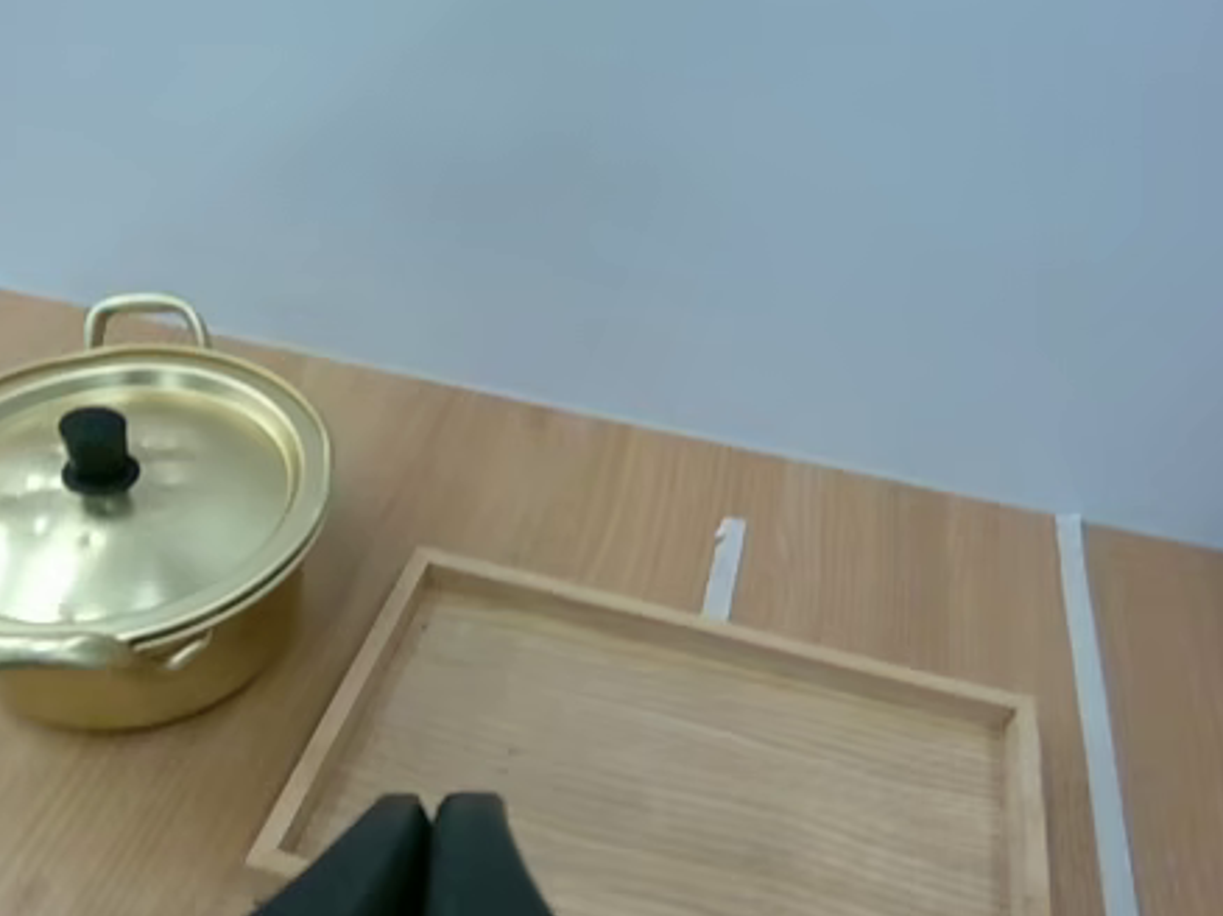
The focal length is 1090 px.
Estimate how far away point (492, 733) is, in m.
0.414
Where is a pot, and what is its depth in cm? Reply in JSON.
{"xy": [96, 529], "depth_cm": 38.5}
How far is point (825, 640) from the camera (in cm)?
47.3
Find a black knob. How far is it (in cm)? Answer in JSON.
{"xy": [101, 467], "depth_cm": 39.3}
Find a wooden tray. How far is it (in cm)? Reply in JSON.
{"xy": [786, 836], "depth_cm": 39.1}
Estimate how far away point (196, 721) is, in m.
0.418
